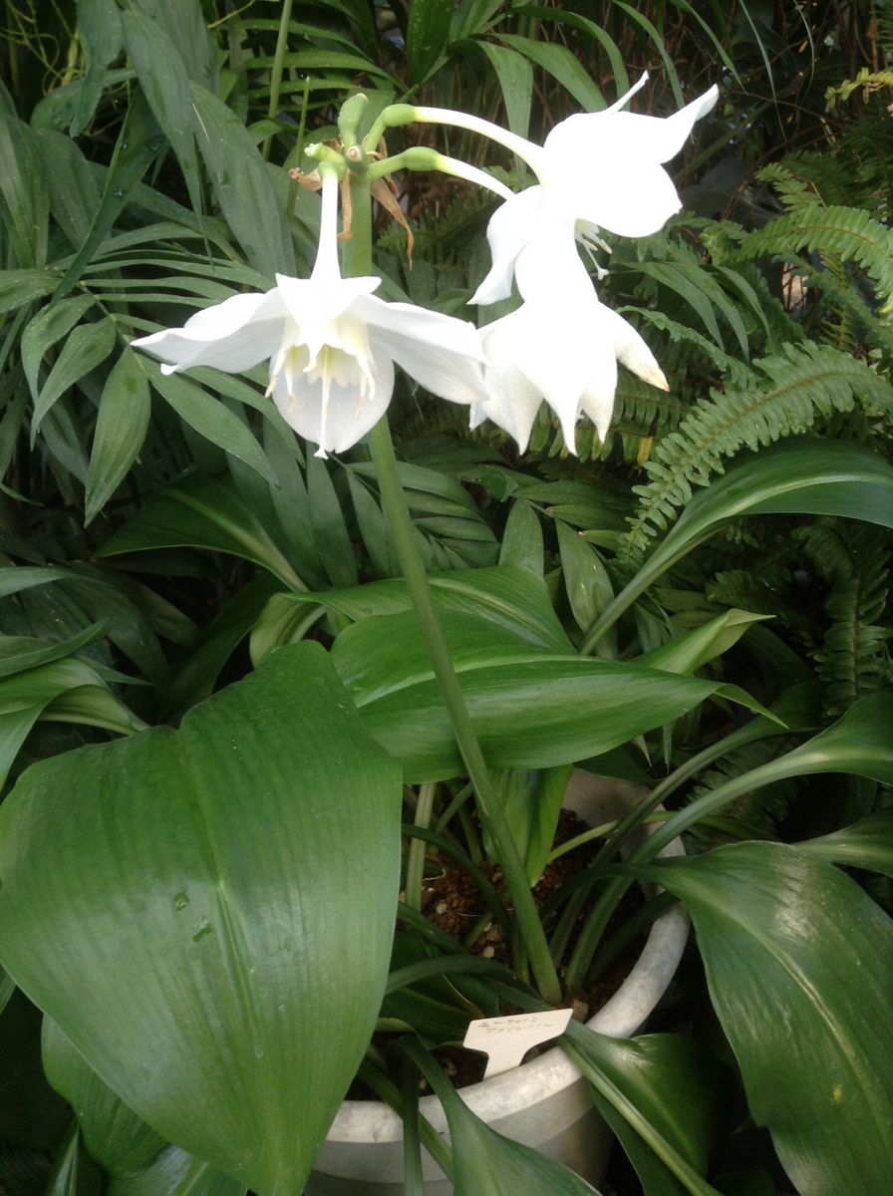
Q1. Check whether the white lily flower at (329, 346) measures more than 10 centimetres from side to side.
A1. yes

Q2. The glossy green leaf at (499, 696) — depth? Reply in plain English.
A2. About 71.9 centimetres from the camera.

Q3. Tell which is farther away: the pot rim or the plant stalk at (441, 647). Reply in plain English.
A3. The pot rim is the more distant one.

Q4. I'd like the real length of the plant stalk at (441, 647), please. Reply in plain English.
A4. I'd put the plant stalk at (441, 647) at 45.5 centimetres.

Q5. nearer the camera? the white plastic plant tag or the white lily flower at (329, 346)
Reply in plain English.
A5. The white lily flower, it seems.

